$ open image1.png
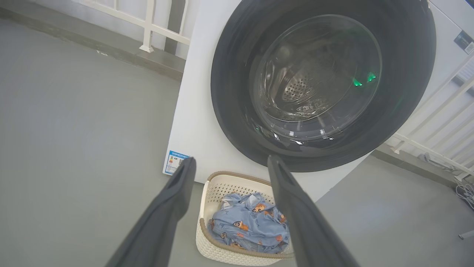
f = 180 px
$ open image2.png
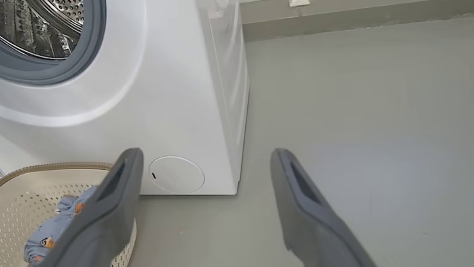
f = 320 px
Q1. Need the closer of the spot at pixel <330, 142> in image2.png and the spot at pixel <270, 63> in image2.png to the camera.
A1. The spot at pixel <330, 142> in image2.png

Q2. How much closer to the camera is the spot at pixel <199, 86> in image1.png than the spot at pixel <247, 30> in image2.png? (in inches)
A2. 28.4 inches

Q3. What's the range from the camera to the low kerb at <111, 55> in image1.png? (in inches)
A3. Approx. 40.7 inches

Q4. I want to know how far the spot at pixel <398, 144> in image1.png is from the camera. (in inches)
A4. Approx. 57.3 inches

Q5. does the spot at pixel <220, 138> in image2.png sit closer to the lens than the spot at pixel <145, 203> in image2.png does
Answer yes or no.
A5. Yes

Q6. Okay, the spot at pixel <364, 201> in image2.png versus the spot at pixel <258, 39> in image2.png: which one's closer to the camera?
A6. The spot at pixel <364, 201> in image2.png

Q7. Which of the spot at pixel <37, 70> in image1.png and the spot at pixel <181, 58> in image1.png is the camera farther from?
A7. The spot at pixel <181, 58> in image1.png

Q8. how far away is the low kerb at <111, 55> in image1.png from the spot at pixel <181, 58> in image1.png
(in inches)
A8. Approx. 15.4 inches

